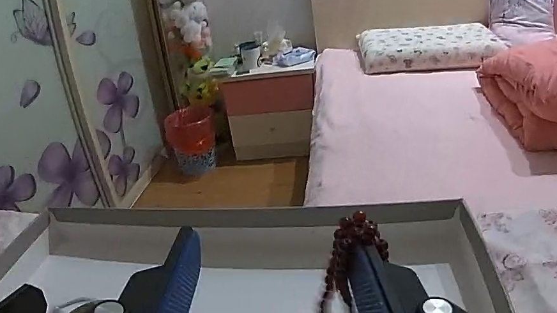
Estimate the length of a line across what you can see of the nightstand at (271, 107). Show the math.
True size ≈ 45.5 cm
Opposite edges: (267, 65), (276, 157)
Size in pixels = √((276 − 267)² + (157 − 65)²) = 92 px
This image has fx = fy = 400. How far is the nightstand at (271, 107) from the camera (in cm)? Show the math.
Distance = focal length × true size / size in pixels = 400 × 45.5 / 92 = 197.8 cm
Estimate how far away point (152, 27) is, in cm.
207.8
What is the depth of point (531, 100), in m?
0.84
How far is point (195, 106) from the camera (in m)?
2.00
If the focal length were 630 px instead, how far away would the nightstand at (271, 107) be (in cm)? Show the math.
Distance = focal length × true size / size in pixels = 630 × 45.5 / 92 = 311.6 cm
